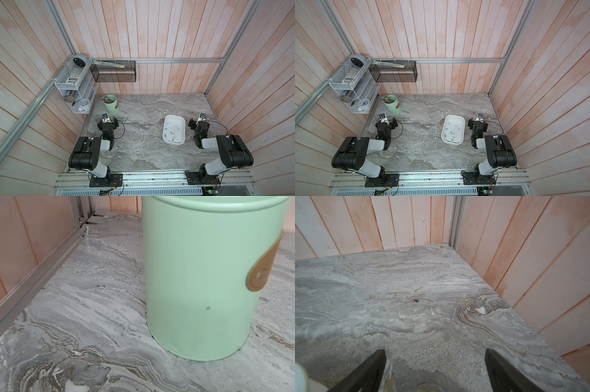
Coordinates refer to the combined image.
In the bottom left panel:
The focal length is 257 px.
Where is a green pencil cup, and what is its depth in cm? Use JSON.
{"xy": [203, 255], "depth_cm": 16.6}
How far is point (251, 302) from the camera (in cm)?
19.6
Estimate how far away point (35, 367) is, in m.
0.23
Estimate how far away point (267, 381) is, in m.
0.21
